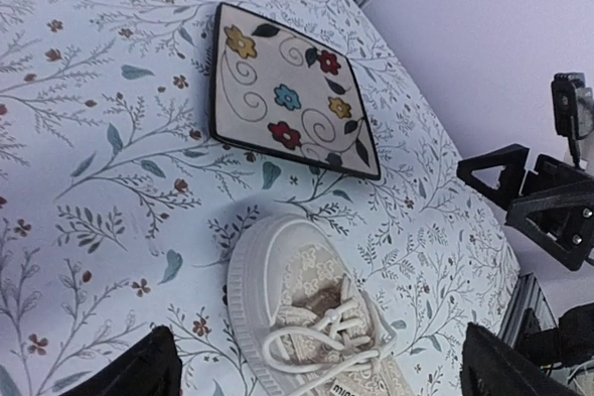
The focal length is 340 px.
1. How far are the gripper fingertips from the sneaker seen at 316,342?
12.9 centimetres
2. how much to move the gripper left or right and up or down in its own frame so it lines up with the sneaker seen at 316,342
0.2 centimetres left, then 10.2 centimetres down
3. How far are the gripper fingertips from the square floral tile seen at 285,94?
31.6 centimetres
